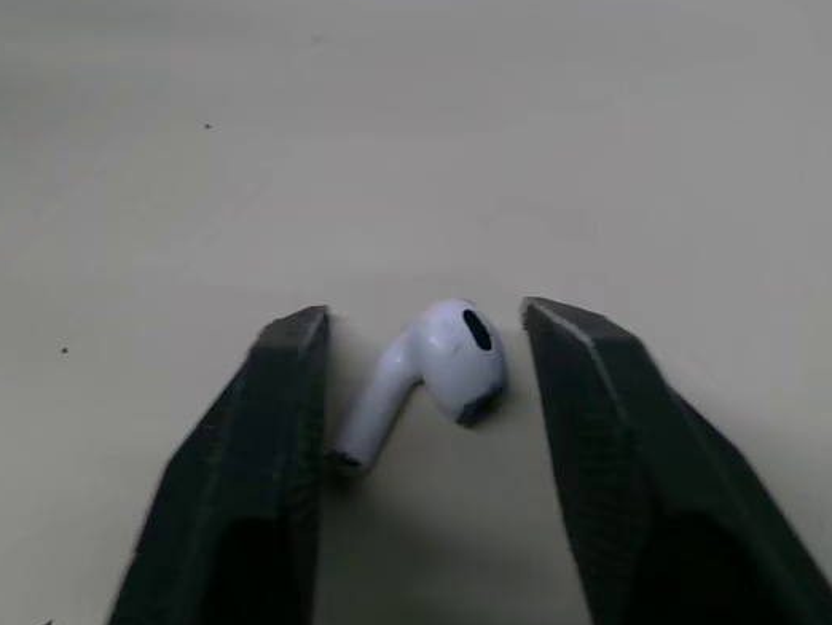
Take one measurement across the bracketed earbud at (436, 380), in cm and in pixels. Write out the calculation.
True span ≈ 3.0 cm
Opposite edges: (344, 473), (491, 325)
Apparent span = √((491 - 344)² + (473 - 325)²) = 209 px
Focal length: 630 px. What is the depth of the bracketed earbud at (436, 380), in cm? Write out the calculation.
Distance = focal length · true span / apparent span = 630 · 3.0 / 209 = 9.0 cm
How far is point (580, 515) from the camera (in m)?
0.073
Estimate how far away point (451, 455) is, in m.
0.091
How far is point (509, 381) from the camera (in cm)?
9.7
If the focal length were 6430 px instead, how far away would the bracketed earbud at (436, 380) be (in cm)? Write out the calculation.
Distance = focal length · true span / apparent span = 6430 · 3.0 / 209 = 92.3 cm
